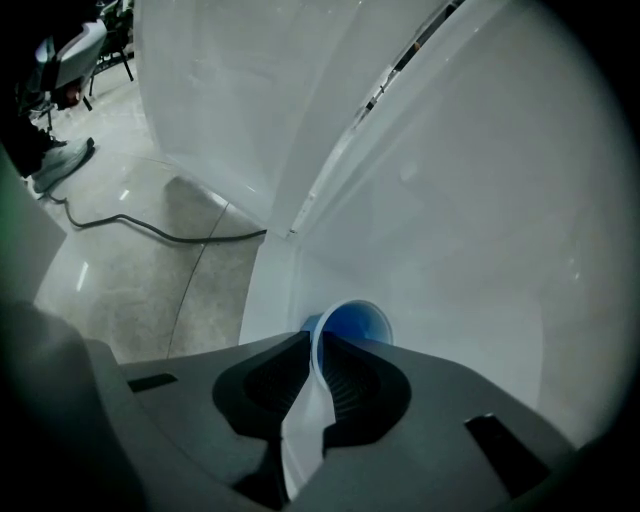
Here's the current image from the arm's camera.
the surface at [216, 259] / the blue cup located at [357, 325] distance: 9in
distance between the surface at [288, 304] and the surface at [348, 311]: 4in
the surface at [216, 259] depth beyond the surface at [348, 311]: 4in
